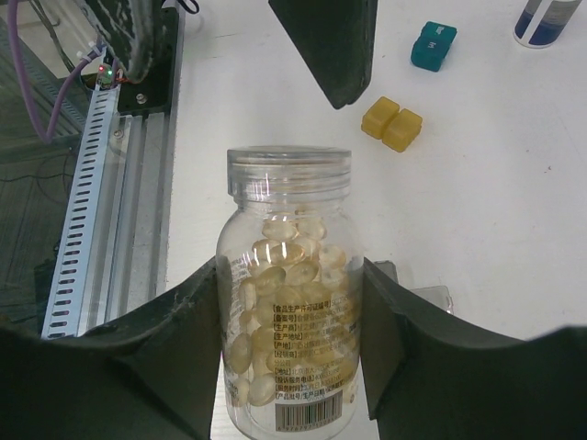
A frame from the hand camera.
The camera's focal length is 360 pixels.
Seen from the camera, which is farther off, pixel 1,217 or pixel 420,190? Use a full sentence.
When pixel 1,217 and pixel 420,190 are compared by camera distance, the farther is pixel 1,217.

Checking: how far is the teal container located at 434,45 from the amber-yellow container located at 392,123? Use a full sentence.
The Euclidean distance from the teal container located at 434,45 to the amber-yellow container located at 392,123 measures 0.129m.

Is the teal container located at 434,45 at less than 0.6m from the camera?
Yes

How far does pixel 420,190 sit from pixel 1,217? Use a full sentence.
Between pixel 1,217 and pixel 420,190, the distance is 1.205m.

What's the depth of the amber-yellow container located at 392,123 in this frame? Use a full sentence.
Measured from the camera, the amber-yellow container located at 392,123 is 0.391m away.

Depth reading at pixel 419,350? Use a full sentence.
The distance between the lens and pixel 419,350 is 0.071m.

Need depth of pixel 536,29 from the camera. Use a full sentence.
The photo places pixel 536,29 at a depth of 0.422m.

